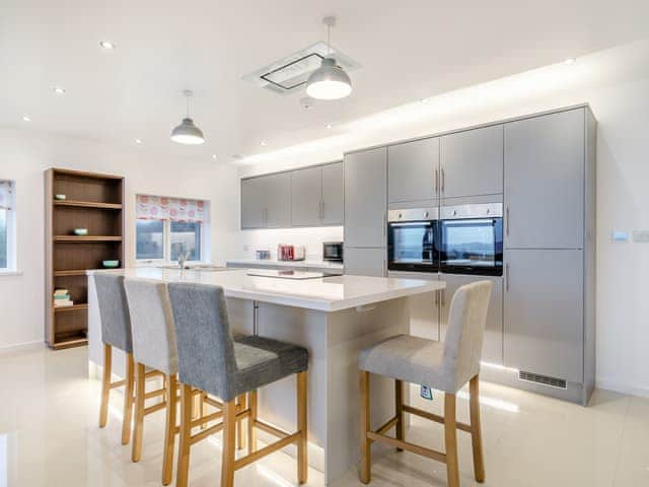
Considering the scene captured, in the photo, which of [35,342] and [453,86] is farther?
[35,342]

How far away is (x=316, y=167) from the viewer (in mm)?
5277

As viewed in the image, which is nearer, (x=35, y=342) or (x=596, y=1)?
(x=596, y=1)

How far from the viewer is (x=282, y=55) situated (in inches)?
106

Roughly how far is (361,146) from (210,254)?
3133 mm

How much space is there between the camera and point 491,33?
7.82 ft

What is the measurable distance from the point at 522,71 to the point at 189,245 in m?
5.27

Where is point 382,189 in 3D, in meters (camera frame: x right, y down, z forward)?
(0.65, -0.60, 4.13)

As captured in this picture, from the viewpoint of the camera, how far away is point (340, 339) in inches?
77.6

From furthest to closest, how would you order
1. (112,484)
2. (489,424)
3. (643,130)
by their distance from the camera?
(643,130) > (489,424) > (112,484)

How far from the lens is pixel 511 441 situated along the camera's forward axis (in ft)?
7.73

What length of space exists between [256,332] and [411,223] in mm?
2220

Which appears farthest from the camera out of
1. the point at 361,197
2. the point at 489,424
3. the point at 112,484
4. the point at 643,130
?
the point at 361,197

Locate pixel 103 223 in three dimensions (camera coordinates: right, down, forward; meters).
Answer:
(-3.02, -0.27, 5.08)

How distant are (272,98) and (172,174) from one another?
9.59ft

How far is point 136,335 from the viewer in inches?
83.7

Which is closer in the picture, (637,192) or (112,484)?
(112,484)

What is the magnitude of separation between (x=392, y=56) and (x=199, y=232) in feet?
15.5

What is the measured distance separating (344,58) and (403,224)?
6.09 ft

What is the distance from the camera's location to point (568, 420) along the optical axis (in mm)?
2641

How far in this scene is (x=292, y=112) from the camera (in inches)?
153

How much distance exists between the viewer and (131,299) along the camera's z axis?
2104 mm

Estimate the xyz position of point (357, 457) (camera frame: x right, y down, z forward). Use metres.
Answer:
(0.18, 1.20, 2.08)
